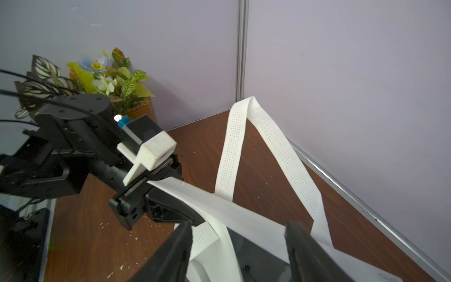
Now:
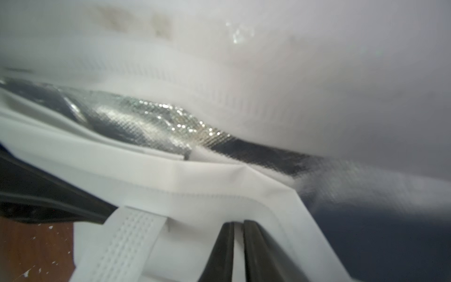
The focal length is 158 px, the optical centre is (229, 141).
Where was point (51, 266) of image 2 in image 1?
[134, 268]
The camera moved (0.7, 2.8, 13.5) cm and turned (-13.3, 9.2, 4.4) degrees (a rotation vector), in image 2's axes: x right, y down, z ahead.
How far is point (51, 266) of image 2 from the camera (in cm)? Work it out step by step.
Match in image 1: (134, 268)
Lens distortion: small, but non-square pixels can throw off triangulation
Estimated depth ~ 23.0 cm
